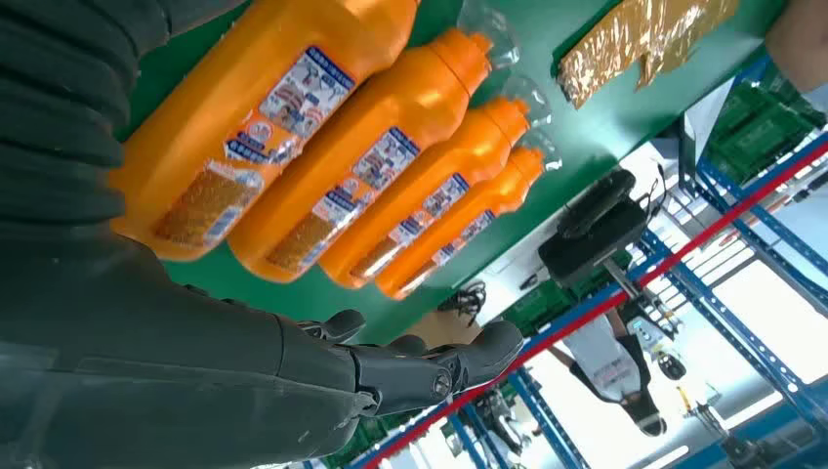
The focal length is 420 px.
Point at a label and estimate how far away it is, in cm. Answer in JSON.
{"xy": [311, 90], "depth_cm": 26.1}
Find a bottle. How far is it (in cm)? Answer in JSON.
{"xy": [223, 136], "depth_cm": 25.6}
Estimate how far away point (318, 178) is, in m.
0.334
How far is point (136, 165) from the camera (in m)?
0.258
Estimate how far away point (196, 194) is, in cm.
27.3
